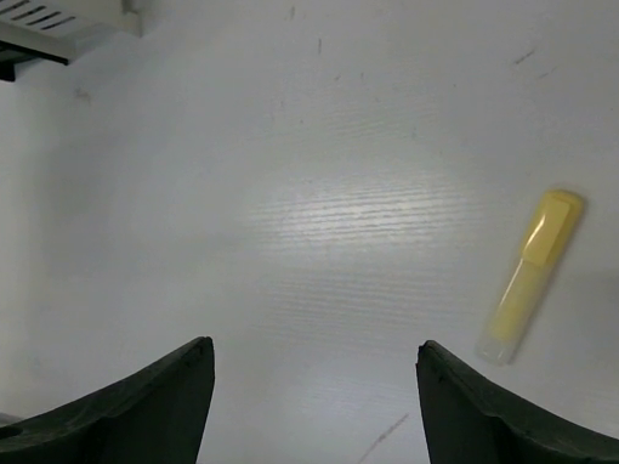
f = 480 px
The yellow marker appears at a camera distance of 29.9 centimetres.
At its longest, the yellow marker measures roughly 12.0 centimetres.
From the image, the width of the yellow marker is estimated at 2.3 centimetres.
